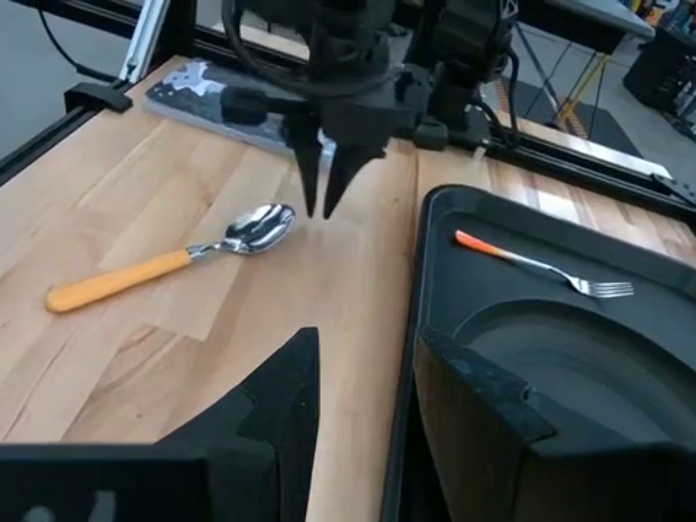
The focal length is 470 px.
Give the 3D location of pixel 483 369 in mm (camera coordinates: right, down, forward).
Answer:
(24, 19, 84)

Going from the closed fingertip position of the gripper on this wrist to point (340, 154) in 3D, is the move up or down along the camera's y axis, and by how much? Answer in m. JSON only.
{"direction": "up", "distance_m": 0.104}

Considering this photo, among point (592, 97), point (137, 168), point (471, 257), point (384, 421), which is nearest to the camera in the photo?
point (384, 421)

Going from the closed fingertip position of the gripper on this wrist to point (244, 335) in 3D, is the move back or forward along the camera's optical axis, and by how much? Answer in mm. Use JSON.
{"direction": "forward", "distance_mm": 208}

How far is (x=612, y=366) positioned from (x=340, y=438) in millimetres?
238

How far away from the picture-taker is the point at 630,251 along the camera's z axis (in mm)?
523

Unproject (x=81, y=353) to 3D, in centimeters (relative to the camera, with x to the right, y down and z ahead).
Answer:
(-16.0, 5.5, 27.4)

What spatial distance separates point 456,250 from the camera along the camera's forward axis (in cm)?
45.9

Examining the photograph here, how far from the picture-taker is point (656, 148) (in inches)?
133.83

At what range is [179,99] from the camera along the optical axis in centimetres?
50.1

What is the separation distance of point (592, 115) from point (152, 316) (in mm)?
3911

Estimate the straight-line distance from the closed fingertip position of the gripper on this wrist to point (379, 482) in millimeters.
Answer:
196

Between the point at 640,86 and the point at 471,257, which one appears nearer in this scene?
the point at 471,257

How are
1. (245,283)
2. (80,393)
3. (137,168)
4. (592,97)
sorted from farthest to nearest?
(592,97) → (137,168) → (245,283) → (80,393)

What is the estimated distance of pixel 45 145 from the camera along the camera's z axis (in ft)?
1.30

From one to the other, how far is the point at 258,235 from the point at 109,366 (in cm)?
14.9

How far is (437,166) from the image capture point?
1.890ft

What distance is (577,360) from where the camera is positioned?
380 mm

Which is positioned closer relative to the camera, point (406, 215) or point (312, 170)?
point (312, 170)

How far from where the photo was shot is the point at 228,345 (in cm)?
30.8

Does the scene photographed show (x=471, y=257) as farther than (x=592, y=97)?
No

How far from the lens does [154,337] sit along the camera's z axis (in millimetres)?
296

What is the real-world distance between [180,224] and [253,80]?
29.3cm

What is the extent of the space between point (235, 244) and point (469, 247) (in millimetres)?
231

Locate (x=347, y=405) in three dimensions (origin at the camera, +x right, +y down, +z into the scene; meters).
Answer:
(-0.001, 0.093, 0.302)

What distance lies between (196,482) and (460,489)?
6.2 centimetres

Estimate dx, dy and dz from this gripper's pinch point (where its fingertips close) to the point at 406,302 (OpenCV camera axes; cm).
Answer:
(4.2, 1.5, 27.8)
